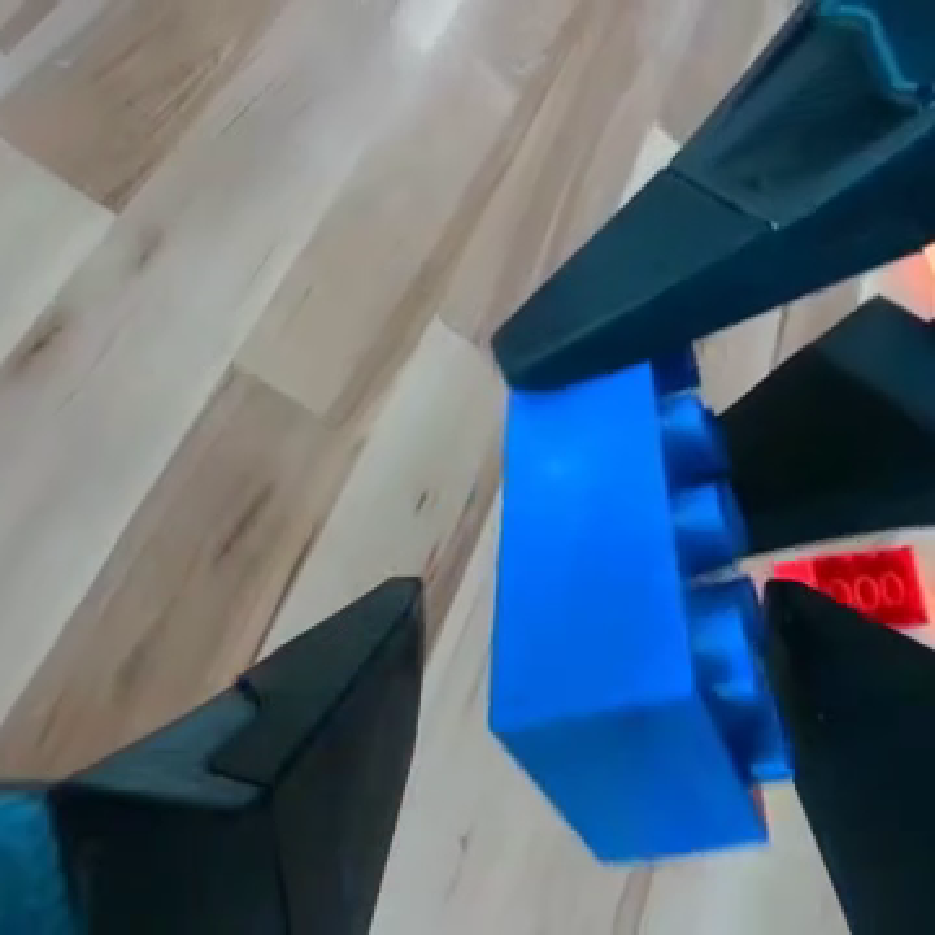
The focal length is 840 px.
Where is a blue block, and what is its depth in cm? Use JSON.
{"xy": [632, 702], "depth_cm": 7.9}
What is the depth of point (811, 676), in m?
0.092
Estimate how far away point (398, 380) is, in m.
0.258
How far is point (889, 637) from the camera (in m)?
0.088
